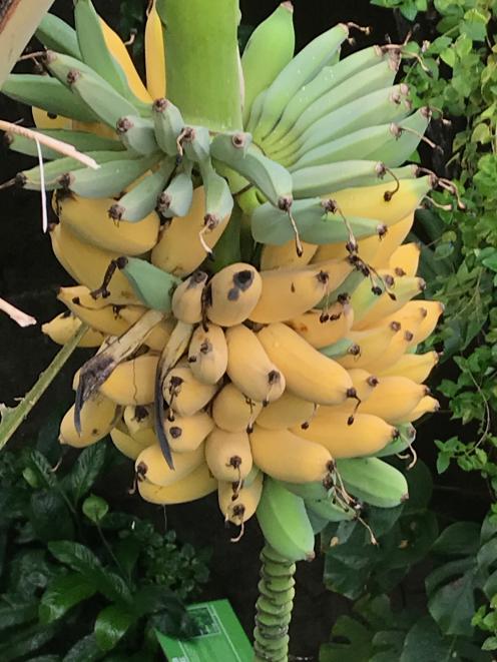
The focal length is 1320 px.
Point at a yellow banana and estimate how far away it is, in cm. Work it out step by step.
Pixel: (378, 201)
Edges: (323, 198), (427, 192)
Span in the image = √((427 - 323)² + (198 - 192)²) = 104 px
Actual span ≈ 9.2 cm
Depth = focal length · actual span / span in the image = 1320 · 9.2 / 104 = 116.8 cm
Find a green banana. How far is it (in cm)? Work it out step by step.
Pixel: (371, 144)
Edges: (289, 166), (425, 129)
Span in the image = √((425 - 289)² + (166 - 129)²) = 141 px
Actual span ≈ 12.3 cm
Depth = focal length · actual span / span in the image = 1320 · 12.3 / 141 = 115.1 cm
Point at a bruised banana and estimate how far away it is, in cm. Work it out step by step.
Pixel: (305, 367)
Edges: (262, 329), (344, 400)
Span in the image = √((344 - 262)² + (400 - 329)²) = 108 px
Actual span ≈ 9.6 cm
Depth = focal length · actual span / span in the image = 1320 · 9.6 / 108 = 117.3 cm
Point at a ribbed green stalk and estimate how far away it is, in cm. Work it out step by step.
Pixel: (274, 607)
Edges: (270, 661), (276, 552)
Span in the image = √((276 - 270)² + (661 - 552)²) = 109 px
Actual span ≈ 11.2 cm
Depth = focal length · actual span / span in the image = 1320 · 11.2 / 109 = 135.6 cm
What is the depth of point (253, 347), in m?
1.17
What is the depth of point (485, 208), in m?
1.73
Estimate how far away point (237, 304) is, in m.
1.13
